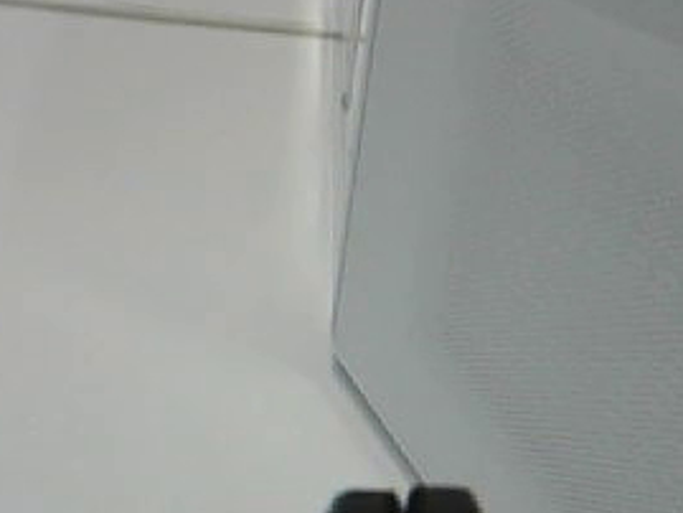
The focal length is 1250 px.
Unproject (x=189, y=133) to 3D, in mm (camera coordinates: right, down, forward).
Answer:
(-68, -56, 569)

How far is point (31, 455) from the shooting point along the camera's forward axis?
17.12 inches

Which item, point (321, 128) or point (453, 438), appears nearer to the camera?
point (453, 438)

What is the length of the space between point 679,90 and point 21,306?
0.30m

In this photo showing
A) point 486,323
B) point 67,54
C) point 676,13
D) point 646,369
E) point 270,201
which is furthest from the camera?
point 67,54

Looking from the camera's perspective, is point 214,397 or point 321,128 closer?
point 214,397

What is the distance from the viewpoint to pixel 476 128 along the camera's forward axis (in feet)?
1.11

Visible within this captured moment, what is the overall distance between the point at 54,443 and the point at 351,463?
103 mm

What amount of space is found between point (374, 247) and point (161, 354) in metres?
0.10

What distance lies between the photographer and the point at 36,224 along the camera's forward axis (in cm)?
51.9

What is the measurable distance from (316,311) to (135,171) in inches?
4.40

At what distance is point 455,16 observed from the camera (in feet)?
1.10

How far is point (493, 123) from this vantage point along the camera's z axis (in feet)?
1.09

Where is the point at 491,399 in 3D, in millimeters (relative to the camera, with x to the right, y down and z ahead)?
(45, 43, 372)

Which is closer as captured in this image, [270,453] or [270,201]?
[270,453]

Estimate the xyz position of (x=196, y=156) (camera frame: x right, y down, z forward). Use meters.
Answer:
(-0.064, -0.044, 0.558)

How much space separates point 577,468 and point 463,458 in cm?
6.8

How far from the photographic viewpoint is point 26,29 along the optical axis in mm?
617

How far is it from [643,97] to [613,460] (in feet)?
0.33

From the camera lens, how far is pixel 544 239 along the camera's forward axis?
0.32 m

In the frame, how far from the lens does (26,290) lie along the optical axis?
1.613ft

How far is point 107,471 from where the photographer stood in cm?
43.2

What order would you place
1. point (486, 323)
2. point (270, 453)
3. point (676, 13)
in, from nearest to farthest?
1. point (676, 13)
2. point (486, 323)
3. point (270, 453)
